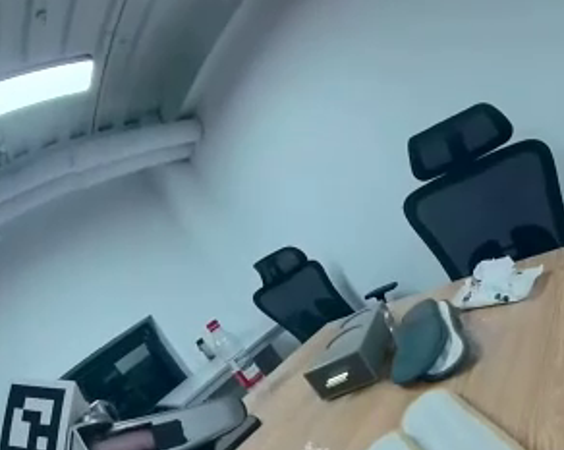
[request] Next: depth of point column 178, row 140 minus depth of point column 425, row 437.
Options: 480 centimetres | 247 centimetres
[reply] 247 centimetres
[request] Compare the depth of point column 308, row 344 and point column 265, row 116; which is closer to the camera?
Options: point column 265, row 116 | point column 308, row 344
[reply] point column 308, row 344
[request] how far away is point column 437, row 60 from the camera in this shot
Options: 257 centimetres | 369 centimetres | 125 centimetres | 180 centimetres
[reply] 125 centimetres
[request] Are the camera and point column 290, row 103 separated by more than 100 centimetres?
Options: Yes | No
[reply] Yes
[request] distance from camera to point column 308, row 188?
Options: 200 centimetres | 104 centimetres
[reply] 200 centimetres
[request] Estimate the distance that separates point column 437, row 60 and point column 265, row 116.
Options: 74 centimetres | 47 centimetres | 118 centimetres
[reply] 118 centimetres
